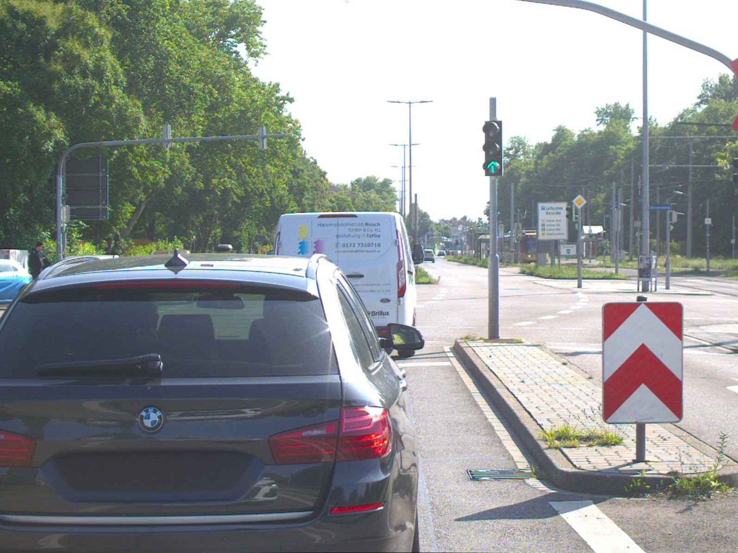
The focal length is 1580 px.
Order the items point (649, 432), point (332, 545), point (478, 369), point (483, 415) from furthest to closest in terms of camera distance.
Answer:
point (478, 369) → point (483, 415) → point (649, 432) → point (332, 545)

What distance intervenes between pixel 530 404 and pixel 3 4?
47.6m

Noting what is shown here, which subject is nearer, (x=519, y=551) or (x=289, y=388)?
(x=289, y=388)

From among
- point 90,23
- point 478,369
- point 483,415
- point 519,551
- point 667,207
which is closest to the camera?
point 519,551

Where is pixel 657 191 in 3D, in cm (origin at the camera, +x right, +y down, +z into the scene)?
(1004, -292, 5510)

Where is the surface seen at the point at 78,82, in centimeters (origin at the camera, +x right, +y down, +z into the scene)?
(-1052, -699, 5724)

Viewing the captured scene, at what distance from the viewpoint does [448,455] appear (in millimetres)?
11396

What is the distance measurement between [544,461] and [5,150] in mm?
47035

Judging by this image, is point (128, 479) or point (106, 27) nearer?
point (128, 479)

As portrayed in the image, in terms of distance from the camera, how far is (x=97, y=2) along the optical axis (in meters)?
62.6

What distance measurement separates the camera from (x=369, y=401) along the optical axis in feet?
17.3

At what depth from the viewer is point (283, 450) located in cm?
528

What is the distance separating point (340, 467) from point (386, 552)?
1.07 ft

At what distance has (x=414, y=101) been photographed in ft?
256

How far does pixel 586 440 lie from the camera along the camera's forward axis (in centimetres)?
1126

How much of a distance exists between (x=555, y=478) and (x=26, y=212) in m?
52.7

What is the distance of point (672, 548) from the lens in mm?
8064

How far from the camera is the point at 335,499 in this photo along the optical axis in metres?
5.28

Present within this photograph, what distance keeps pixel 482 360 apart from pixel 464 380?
86.5 inches

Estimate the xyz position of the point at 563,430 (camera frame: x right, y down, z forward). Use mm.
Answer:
(1471, 1161, 11973)

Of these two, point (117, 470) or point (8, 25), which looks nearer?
point (117, 470)

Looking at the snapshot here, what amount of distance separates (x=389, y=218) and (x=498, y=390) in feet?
15.4

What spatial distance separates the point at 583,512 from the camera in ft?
30.4
